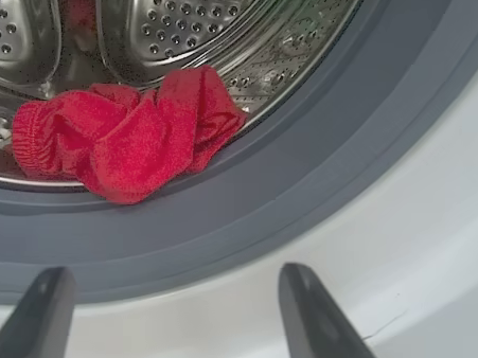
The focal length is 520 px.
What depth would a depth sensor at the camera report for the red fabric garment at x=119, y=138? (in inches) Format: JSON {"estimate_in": 9.4}
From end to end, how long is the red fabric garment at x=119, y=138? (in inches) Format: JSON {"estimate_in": 4.7}
